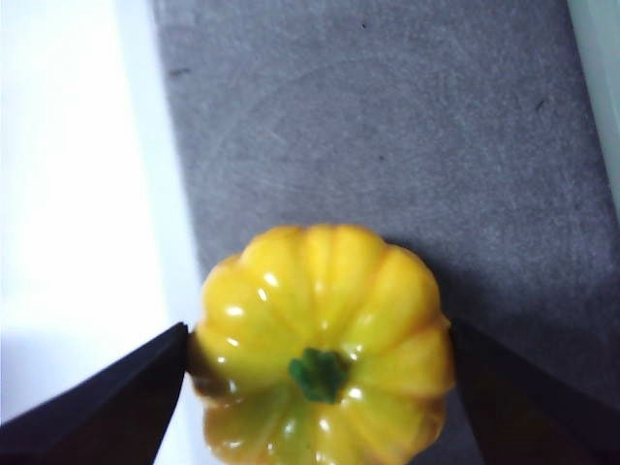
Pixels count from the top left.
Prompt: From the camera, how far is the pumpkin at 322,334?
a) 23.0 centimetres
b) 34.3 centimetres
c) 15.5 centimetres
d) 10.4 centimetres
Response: d)

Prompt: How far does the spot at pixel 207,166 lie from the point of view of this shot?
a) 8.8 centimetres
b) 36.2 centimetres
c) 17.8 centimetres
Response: c)

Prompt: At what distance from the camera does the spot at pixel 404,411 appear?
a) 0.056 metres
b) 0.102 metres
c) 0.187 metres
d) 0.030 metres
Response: b)

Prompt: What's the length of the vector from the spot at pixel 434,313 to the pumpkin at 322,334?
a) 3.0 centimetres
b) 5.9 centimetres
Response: a)

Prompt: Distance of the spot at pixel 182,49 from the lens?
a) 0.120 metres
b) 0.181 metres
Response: b)

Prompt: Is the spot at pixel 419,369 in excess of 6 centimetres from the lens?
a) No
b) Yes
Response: b)

